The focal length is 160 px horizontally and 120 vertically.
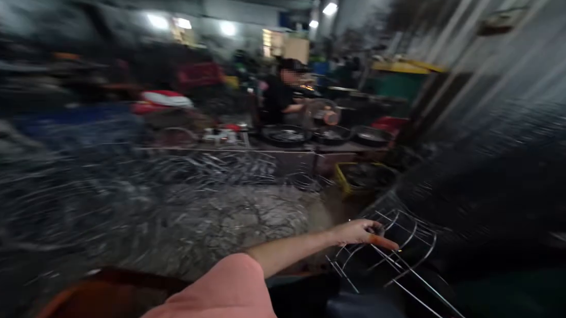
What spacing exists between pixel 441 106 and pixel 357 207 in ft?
4.472

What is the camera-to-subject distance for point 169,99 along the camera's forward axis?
1823 millimetres

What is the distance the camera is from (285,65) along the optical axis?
136.7cm

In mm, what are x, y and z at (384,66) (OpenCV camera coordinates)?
(792, -946, 1211)

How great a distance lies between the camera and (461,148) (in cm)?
61.5

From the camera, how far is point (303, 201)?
3.599ft

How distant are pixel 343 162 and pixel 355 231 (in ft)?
3.684

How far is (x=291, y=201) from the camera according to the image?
1058 mm

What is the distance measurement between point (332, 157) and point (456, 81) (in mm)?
1243

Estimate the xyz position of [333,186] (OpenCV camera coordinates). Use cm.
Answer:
(39.3, 28.1, 120.1)

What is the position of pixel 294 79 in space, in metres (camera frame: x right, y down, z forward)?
(0.114, -0.925, 1.461)

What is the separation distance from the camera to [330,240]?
1.010 feet

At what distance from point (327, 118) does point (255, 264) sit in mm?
941

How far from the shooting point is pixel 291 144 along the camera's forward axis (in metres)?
1.365

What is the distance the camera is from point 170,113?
153.2cm

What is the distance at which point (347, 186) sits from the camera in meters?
1.121
